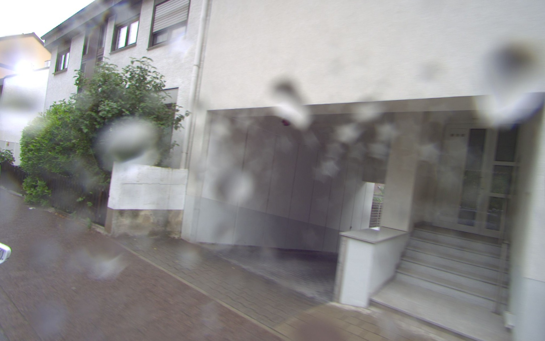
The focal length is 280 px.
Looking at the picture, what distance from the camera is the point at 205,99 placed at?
6172mm

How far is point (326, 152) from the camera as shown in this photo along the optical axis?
1025 cm

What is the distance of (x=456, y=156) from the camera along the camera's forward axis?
6421 mm

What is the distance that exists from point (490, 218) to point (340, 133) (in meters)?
4.69

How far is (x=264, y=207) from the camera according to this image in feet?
26.3

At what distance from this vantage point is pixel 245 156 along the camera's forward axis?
7.23 m

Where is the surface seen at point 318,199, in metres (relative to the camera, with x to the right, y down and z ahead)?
(1.68, 0.75, 10.50)

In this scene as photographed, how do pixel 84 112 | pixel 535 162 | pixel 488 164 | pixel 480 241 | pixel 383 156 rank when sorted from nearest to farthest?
1. pixel 535 162
2. pixel 480 241
3. pixel 84 112
4. pixel 488 164
5. pixel 383 156

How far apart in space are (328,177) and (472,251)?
642 centimetres

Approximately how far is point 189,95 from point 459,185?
651 centimetres

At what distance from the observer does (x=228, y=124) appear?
6607 mm

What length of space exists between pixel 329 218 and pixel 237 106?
282 inches

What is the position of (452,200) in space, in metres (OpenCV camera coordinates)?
(4.09, 0.50, 6.39)

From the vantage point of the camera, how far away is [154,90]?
654 cm

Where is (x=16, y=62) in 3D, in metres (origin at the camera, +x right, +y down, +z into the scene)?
(-26.67, -11.49, 29.06)

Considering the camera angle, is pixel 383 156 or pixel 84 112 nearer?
pixel 84 112

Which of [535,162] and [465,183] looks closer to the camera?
[535,162]

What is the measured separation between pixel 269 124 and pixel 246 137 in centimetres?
81

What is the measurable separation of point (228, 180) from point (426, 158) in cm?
442

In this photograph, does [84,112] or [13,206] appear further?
[13,206]

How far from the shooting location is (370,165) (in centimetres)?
1382

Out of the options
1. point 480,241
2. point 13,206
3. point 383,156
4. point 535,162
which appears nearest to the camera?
point 535,162

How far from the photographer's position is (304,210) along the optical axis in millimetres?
9721
